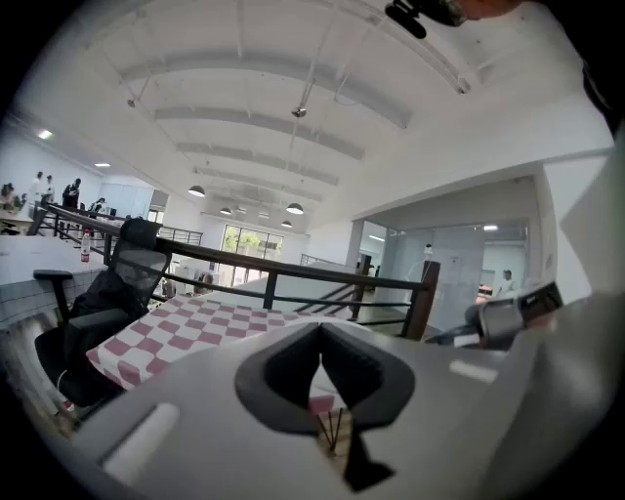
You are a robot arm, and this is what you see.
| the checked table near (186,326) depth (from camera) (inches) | 16.7 |
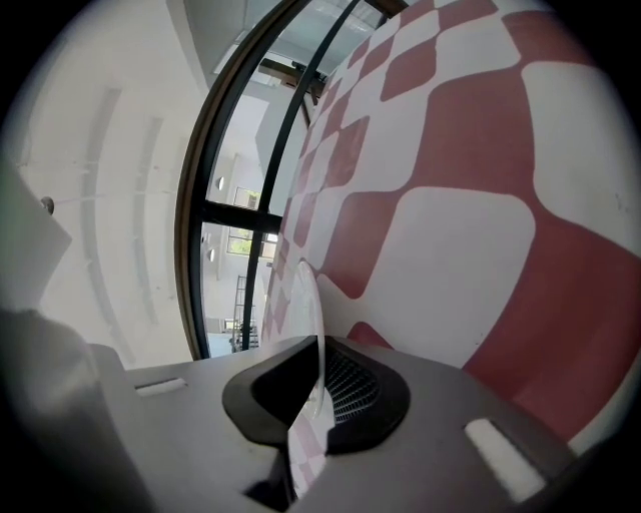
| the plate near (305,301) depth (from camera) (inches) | 5.8 |
